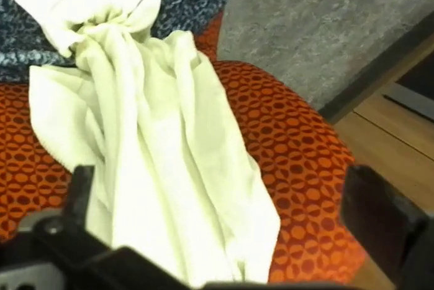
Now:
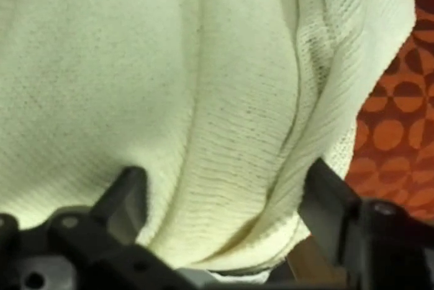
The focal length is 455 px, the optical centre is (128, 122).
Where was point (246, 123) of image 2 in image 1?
out of view
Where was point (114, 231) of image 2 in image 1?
on the gripper
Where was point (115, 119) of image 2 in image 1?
out of view
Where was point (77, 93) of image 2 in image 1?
out of view
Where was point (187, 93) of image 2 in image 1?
out of view
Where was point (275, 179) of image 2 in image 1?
out of view
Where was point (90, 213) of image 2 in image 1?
on the gripper
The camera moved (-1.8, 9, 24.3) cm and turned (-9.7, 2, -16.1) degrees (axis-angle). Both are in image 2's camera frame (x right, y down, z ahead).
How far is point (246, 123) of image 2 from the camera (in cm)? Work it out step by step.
Match in image 1: out of view, so can't triangulate
Depth by eye ≈ 15.5 cm
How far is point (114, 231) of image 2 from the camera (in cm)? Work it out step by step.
Match in image 1: it moves with the camera, so can't triangulate
Depth by eye ≈ 11.9 cm
